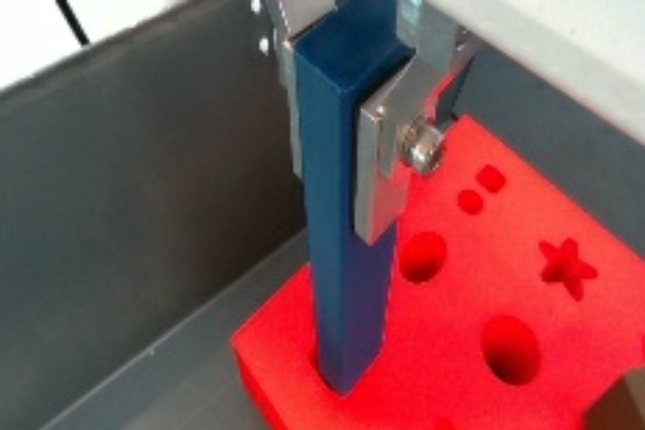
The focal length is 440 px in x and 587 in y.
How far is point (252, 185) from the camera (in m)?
0.316
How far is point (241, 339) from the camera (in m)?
0.262
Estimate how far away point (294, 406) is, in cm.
24.3
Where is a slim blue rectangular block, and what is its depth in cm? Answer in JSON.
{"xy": [353, 51], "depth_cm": 11.7}
